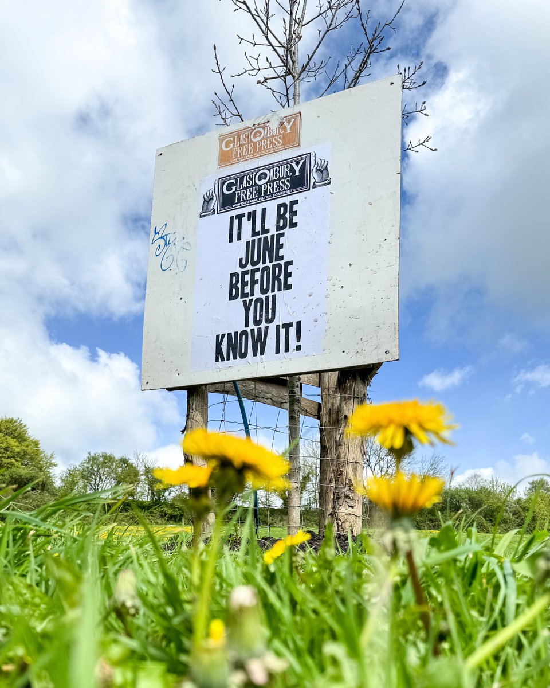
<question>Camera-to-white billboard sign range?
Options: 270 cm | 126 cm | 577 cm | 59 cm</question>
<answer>270 cm</answer>
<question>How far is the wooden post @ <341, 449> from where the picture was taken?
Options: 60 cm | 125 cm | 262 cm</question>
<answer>262 cm</answer>
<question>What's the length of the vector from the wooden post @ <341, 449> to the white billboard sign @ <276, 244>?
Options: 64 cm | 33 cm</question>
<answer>64 cm</answer>
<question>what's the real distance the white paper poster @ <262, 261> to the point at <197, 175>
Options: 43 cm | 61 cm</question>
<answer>43 cm</answer>
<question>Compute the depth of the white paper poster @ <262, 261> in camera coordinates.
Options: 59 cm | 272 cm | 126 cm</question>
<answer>272 cm</answer>
